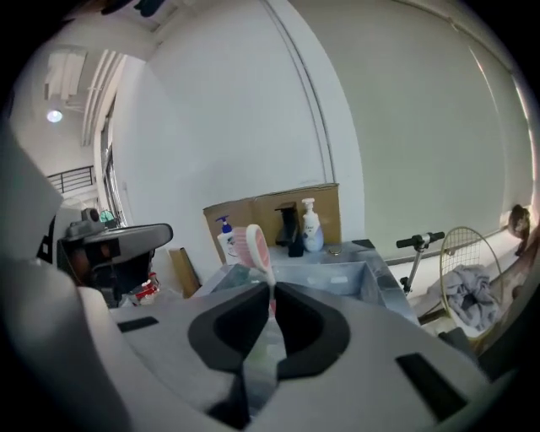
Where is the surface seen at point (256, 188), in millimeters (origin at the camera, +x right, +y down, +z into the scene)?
(-60, -120, 498)

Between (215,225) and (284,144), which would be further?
(215,225)

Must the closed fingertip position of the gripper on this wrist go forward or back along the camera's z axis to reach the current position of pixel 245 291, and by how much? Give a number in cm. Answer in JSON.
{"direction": "back", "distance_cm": 2.0}

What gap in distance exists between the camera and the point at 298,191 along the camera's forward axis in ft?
1.402

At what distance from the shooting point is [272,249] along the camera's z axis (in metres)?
0.482

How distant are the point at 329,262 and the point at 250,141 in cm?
50.8

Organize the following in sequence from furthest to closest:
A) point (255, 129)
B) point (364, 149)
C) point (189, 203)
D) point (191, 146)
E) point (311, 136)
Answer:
point (189, 203) > point (191, 146) > point (364, 149) > point (255, 129) > point (311, 136)

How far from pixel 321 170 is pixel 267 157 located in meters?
0.201

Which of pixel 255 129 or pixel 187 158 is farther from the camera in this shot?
pixel 187 158

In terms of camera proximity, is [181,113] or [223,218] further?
[181,113]

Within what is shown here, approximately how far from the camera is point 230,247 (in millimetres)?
401

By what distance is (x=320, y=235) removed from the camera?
0.374 metres

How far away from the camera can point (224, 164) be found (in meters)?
0.509

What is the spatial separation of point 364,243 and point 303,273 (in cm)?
22.9

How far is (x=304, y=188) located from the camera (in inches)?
16.43

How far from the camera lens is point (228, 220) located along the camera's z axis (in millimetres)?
566

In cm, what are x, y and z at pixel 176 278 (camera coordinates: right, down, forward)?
(-81.0, 50.5, 87.6)

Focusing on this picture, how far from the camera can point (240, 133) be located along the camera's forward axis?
450 millimetres

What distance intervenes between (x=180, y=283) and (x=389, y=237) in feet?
5.114

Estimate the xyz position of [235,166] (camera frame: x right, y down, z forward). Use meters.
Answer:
(-0.151, -0.217, 0.498)

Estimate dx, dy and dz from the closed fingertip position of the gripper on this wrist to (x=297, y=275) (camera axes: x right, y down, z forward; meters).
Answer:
(0.084, 0.120, 0.258)

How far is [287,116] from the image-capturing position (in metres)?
0.386

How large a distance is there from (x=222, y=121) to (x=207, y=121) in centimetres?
8.6

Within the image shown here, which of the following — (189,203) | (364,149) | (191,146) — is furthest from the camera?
(189,203)

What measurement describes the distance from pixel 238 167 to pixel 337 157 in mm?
377

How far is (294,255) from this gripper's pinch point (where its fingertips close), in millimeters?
305

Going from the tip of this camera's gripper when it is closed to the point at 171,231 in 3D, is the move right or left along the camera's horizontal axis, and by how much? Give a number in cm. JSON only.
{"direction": "left", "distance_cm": 12.2}
